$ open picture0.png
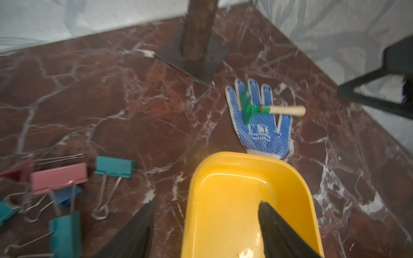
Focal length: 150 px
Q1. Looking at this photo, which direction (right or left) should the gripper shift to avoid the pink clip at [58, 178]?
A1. right

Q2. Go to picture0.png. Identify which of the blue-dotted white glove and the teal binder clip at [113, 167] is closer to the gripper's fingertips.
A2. teal binder clip

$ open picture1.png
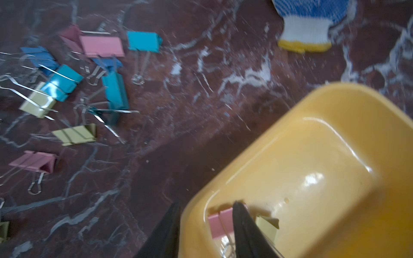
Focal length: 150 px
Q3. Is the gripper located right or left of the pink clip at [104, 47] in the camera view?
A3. right

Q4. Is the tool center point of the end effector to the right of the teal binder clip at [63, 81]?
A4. yes

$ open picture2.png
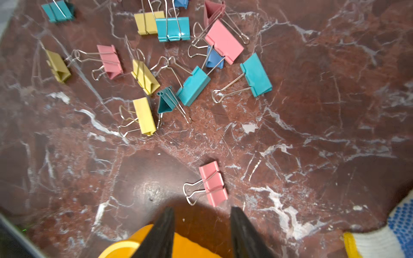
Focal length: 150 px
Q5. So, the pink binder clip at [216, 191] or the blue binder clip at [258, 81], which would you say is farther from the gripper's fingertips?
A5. blue binder clip

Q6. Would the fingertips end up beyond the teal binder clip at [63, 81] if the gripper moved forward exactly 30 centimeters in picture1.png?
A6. yes

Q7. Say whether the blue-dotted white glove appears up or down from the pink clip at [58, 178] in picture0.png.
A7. up

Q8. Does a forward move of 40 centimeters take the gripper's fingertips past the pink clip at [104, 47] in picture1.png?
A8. yes

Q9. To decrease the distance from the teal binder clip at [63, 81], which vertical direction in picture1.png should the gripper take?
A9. up

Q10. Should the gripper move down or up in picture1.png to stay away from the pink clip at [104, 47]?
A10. down

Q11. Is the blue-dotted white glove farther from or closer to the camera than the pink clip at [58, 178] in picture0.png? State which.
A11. farther

